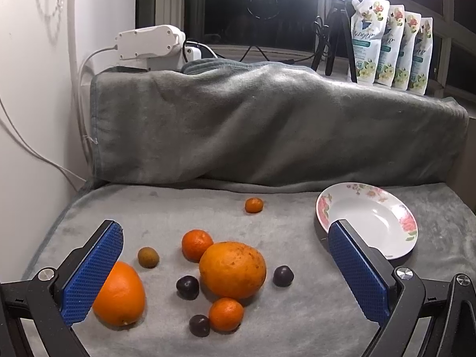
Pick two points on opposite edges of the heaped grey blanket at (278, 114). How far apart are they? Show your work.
Physical size ~ 21.9 cm
Edge pixels: (275, 187), (281, 64)
Size in the image = sqrt((281 - 275)**2 + (187 - 64)**2) = 123 px
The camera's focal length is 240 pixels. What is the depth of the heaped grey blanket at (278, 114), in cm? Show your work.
Depth = focal length * physical size / size in the image = 240 * 21.9 / 123 = 42.7 cm
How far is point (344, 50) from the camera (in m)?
0.439
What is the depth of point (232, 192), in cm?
42.1
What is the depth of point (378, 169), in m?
0.426
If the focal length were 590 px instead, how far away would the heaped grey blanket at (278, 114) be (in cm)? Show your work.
Depth = focal length * physical size / size in the image = 590 * 21.9 / 123 = 105.0 cm
